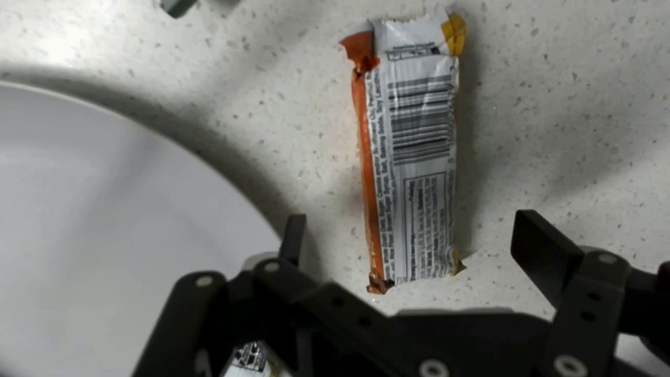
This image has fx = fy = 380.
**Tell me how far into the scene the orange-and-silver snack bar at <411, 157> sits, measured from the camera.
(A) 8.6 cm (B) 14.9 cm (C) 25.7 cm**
(B)

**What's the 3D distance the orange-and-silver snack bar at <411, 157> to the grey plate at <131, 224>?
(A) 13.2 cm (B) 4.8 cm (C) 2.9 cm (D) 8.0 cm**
(A)

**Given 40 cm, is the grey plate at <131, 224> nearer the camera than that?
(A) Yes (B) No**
(A)

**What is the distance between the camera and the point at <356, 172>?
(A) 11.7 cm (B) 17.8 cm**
(B)

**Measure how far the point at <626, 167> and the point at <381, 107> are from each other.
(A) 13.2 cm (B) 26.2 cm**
(A)

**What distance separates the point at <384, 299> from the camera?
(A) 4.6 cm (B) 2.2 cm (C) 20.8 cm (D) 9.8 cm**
(C)

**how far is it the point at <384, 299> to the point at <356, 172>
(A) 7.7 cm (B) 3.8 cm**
(A)

